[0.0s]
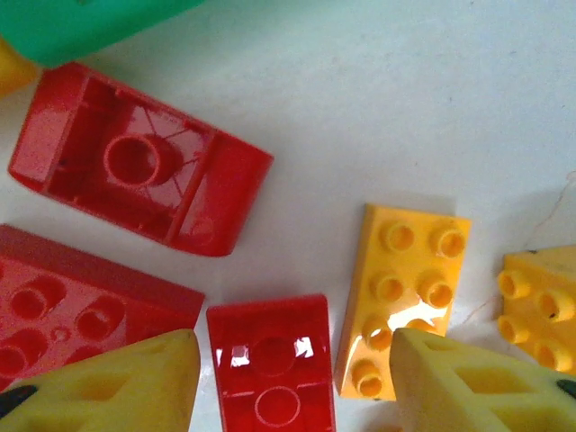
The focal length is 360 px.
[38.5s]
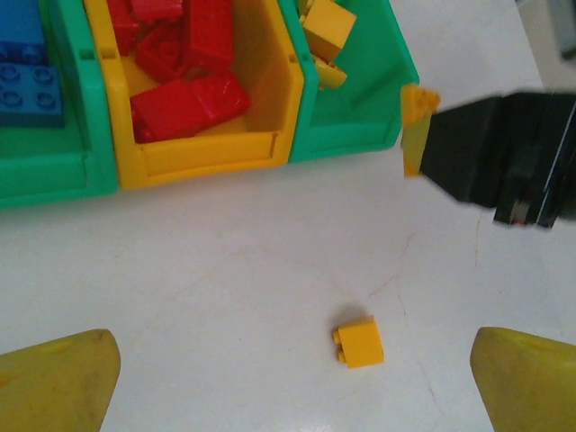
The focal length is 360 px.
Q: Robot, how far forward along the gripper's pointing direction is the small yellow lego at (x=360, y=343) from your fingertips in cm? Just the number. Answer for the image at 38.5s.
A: 13.7
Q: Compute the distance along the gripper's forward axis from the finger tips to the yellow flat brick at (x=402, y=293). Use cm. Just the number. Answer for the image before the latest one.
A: 1.9
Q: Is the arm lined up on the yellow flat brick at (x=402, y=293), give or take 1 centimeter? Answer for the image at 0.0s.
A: no
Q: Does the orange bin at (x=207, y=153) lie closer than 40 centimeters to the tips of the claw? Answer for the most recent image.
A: yes
